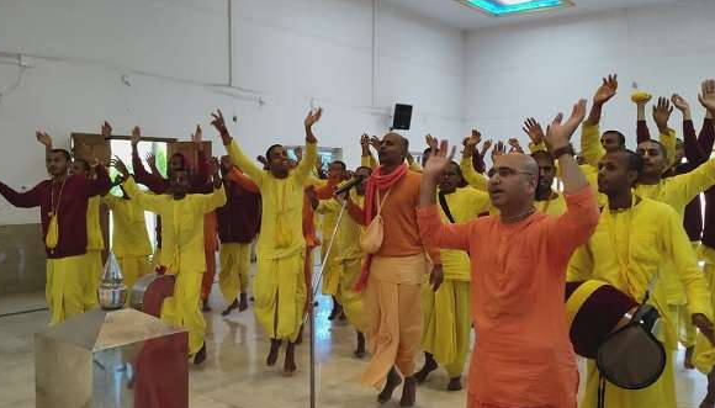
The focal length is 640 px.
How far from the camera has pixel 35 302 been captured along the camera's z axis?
756 cm

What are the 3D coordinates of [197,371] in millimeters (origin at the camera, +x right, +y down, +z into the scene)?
(-1269, 1335, 5141)

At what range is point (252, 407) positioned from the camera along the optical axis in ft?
14.2

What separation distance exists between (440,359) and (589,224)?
2803 millimetres

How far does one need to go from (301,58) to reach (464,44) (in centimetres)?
569

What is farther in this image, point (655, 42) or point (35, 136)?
point (655, 42)

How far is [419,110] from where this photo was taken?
14.1 meters

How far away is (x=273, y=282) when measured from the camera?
518 centimetres

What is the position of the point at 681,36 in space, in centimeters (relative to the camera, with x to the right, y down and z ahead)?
(641, -332, 1248)

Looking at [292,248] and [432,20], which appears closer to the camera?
[292,248]

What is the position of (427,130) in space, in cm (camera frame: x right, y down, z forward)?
(158, -167, 1443)

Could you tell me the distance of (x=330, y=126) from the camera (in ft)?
39.0

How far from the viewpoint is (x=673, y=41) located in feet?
41.2

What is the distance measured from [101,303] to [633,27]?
1364cm

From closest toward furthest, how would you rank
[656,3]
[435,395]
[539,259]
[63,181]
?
1. [539,259]
2. [435,395]
3. [63,181]
4. [656,3]

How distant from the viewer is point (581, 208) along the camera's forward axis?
84.3 inches

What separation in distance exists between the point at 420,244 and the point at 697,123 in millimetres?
10466

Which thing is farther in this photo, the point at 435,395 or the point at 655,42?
the point at 655,42

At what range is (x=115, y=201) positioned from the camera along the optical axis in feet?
21.1

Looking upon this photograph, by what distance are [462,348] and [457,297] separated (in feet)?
1.23

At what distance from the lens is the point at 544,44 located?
46.5ft

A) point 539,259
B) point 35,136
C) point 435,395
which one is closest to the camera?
point 539,259

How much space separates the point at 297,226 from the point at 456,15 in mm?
10112
